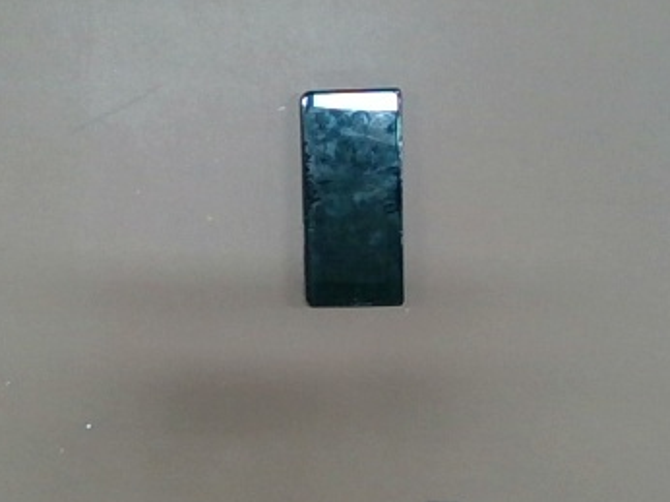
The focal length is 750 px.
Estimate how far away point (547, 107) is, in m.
0.539
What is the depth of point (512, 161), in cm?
54.4
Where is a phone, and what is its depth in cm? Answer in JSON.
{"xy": [353, 126], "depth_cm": 53.3}
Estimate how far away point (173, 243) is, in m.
0.551
